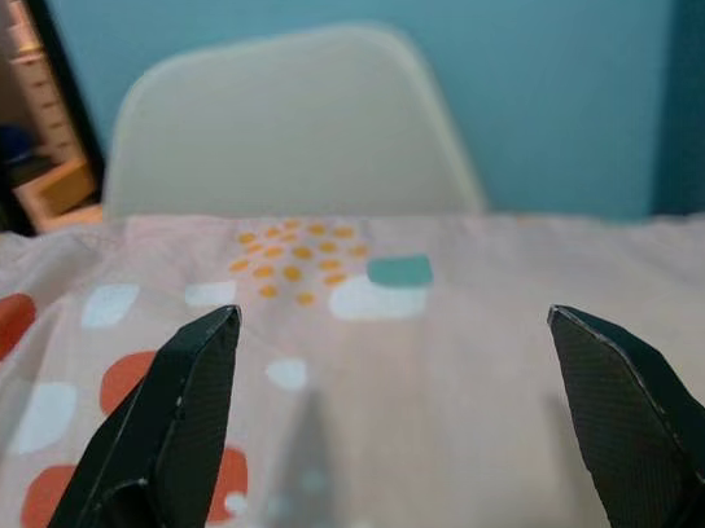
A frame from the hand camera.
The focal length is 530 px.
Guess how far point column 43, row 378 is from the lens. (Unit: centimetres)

17 centimetres from the camera.

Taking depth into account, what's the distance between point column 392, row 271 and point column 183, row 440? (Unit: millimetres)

I'd say 151 millimetres.

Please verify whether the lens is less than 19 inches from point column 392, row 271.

yep

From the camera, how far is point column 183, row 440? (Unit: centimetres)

Depth: 7 centimetres.

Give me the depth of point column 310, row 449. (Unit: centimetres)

About 16 centimetres from the camera.

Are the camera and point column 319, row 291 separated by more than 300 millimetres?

nope

